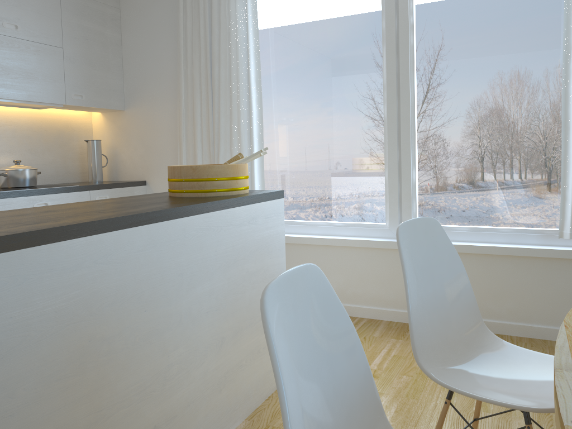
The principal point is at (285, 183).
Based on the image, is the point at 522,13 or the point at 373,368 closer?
the point at 373,368

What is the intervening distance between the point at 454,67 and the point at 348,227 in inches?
49.7

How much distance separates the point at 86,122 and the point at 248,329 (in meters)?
2.95

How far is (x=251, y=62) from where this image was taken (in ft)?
11.7

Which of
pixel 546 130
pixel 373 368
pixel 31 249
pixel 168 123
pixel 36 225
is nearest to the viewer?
pixel 31 249

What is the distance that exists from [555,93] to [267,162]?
1952mm

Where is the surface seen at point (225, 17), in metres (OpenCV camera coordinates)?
(-0.44, -1.22, 3.64)

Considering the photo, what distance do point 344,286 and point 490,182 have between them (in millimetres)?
1183

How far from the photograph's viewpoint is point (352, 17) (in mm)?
3393

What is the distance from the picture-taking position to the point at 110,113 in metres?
4.29

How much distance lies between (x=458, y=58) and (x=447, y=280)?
1.91m

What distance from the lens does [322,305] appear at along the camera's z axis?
1.01 m

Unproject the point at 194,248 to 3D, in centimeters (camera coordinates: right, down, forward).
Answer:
(-33, 24, 179)

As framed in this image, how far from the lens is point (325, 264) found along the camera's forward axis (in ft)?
11.4

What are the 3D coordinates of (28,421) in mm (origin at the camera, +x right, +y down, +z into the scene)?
(-623, 576, 1195)

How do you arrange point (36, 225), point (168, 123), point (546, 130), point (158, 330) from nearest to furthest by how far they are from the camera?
1. point (36, 225)
2. point (158, 330)
3. point (546, 130)
4. point (168, 123)

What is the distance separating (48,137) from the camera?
400cm

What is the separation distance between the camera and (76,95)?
12.4 ft

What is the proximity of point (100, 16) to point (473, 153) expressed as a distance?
3042 mm

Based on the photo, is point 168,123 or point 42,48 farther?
point 168,123

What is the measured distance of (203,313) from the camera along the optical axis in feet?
6.03

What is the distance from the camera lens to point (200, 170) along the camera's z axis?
216 centimetres

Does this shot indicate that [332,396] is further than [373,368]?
No
